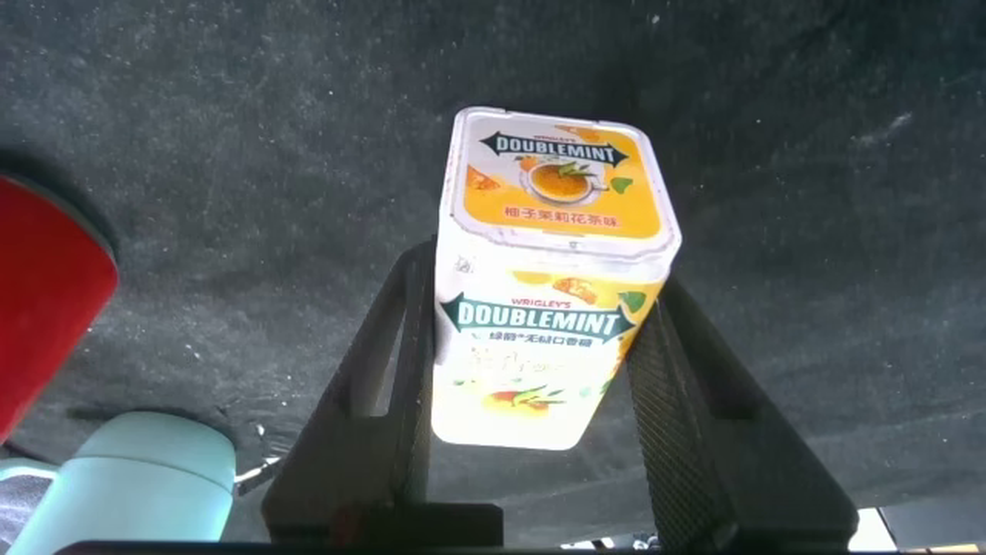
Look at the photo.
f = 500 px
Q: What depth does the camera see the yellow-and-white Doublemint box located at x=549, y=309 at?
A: About 4.1 in.
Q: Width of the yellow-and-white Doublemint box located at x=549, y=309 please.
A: roughly 1.8 in
